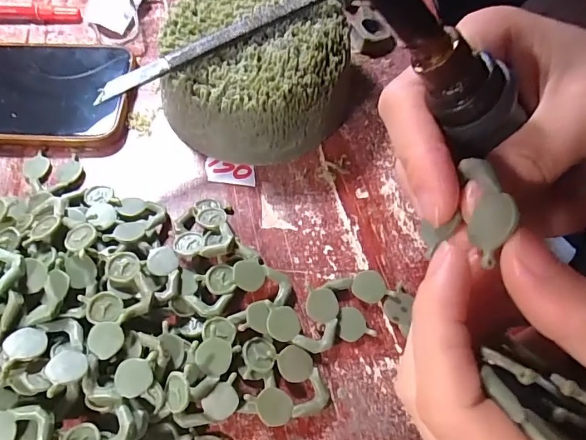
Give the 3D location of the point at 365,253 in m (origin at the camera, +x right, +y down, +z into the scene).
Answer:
(0.036, 0.017, 0.217)

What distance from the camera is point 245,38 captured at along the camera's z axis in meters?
0.222

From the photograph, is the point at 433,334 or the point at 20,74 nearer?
the point at 433,334

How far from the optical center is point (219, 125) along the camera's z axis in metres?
0.222

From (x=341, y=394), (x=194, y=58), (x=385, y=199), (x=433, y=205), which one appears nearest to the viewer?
(x=433, y=205)

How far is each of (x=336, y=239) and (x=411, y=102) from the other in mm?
95

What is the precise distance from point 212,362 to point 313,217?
0.094 metres

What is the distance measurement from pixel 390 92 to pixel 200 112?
4.32 inches

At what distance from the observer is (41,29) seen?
290 mm

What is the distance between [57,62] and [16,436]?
8.58 inches

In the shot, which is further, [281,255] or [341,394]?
[281,255]

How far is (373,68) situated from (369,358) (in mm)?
181

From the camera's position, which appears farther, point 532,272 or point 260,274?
point 260,274

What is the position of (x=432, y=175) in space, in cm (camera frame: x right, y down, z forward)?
(4.0, -1.3, 13.1)

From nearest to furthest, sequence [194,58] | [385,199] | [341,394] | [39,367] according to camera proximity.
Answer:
[39,367], [341,394], [194,58], [385,199]

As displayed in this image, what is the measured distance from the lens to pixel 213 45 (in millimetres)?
217

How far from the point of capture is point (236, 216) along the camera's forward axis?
0.224 metres

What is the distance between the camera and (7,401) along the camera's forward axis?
0.154 m

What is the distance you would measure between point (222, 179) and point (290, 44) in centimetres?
7.6

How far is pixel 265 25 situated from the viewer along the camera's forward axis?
0.225 metres

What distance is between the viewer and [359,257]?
0.216m

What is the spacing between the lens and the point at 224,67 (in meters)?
0.217

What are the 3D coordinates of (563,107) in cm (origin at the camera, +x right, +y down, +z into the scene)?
(8.0, -3.3, 14.0)
